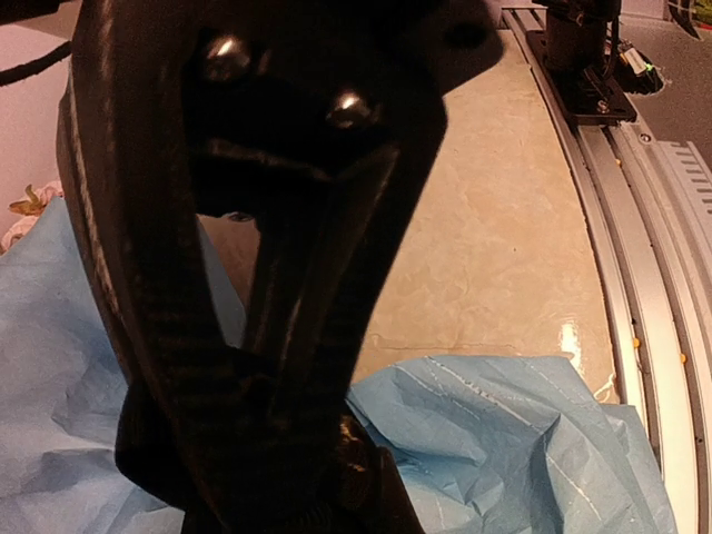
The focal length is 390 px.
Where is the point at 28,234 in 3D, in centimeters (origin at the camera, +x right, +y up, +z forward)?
(-19.1, 2.0, 17.2)

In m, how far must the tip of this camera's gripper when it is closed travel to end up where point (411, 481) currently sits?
0.04

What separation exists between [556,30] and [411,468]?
0.37 metres

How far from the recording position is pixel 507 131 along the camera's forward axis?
0.967ft

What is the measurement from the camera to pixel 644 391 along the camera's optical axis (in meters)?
0.16

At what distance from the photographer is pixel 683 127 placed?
0.25 m

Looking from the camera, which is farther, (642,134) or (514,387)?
(642,134)

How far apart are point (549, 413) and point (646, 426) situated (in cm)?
10.1

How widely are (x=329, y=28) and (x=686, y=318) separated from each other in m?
0.24

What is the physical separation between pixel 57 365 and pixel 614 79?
18.74 inches

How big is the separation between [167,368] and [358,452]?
5.5 cm

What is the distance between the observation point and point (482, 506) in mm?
115

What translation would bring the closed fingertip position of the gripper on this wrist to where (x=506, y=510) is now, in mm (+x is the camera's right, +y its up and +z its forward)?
(49, -31, 15)

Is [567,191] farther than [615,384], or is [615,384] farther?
[567,191]

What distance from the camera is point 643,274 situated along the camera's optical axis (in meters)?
0.19

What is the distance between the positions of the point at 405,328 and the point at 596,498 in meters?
0.14

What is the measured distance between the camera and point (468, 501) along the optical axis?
119mm

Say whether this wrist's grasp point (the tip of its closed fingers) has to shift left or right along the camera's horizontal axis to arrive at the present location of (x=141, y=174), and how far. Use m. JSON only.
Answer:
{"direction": "left", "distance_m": 0.024}

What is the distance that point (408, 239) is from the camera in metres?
0.25

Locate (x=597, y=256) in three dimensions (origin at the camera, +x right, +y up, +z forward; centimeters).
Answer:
(14.8, 0.7, 21.1)

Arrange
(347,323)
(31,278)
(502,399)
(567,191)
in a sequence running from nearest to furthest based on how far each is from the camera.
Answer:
1. (347,323)
2. (502,399)
3. (31,278)
4. (567,191)

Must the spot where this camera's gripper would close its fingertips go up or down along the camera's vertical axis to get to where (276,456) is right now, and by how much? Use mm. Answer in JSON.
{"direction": "up", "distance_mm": 24}

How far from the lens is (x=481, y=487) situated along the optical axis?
0.395ft

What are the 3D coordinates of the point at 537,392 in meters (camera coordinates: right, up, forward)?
(0.060, -0.042, 0.118)

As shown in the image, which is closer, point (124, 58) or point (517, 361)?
point (124, 58)

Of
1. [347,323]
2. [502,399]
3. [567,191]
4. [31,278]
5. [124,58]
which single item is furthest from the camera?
[567,191]

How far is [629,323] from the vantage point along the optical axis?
0.18 meters
